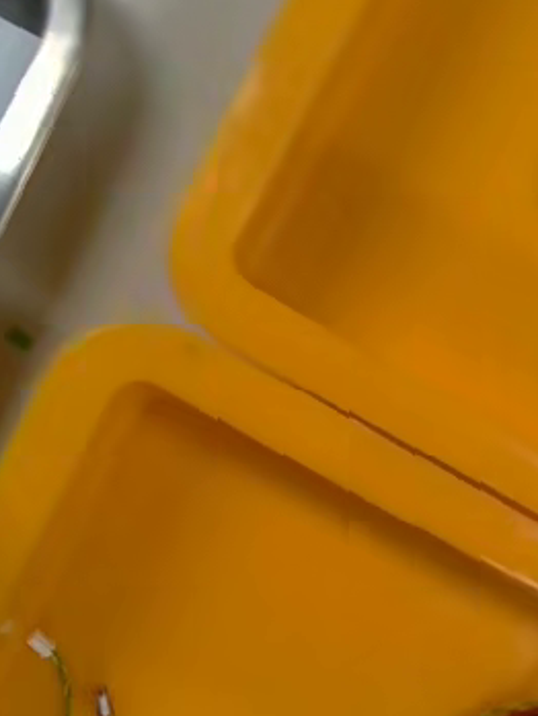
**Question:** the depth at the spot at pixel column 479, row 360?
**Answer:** 0.258 meters

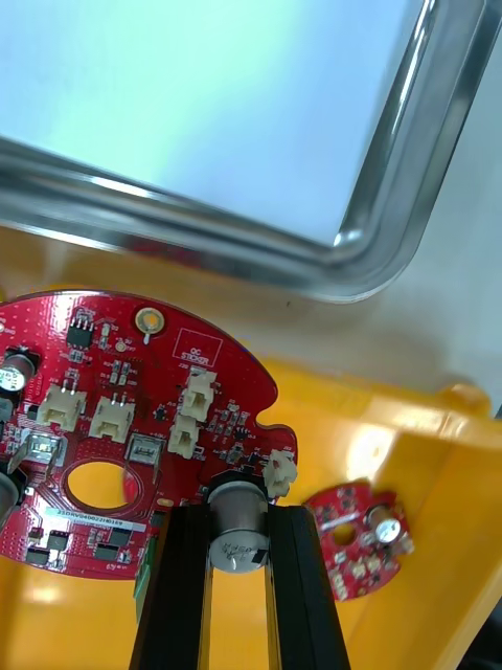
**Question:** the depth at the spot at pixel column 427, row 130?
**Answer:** 0.191 meters

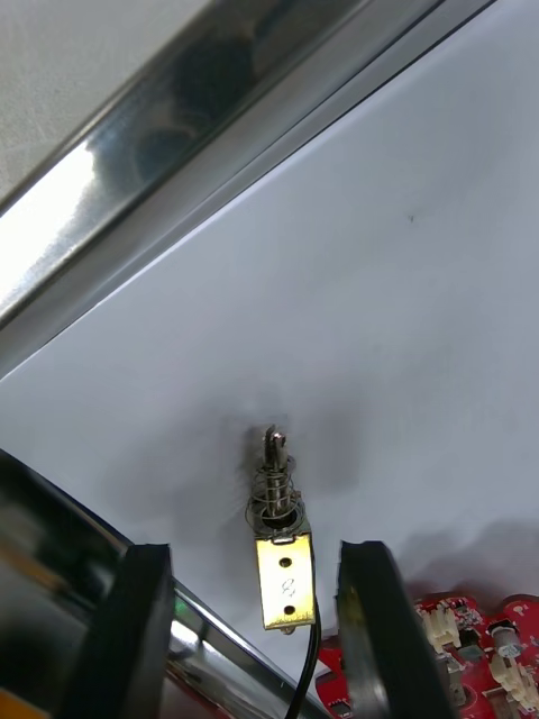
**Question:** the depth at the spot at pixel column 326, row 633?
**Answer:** 0.132 meters

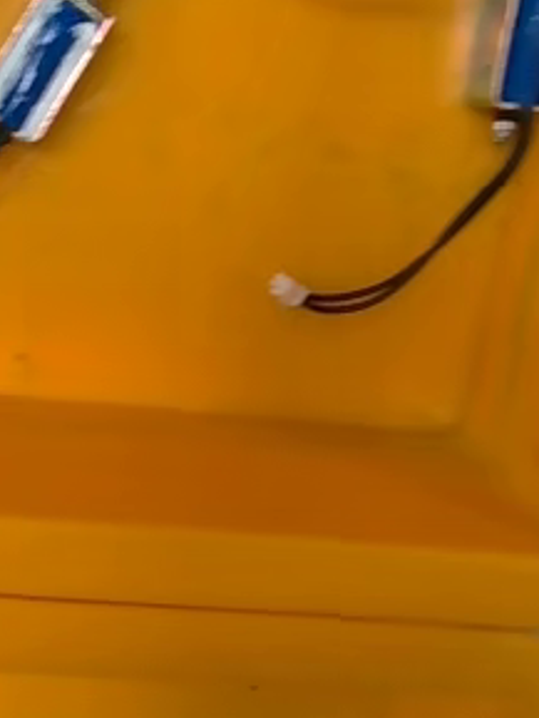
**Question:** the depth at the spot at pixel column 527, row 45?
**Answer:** 0.222 meters

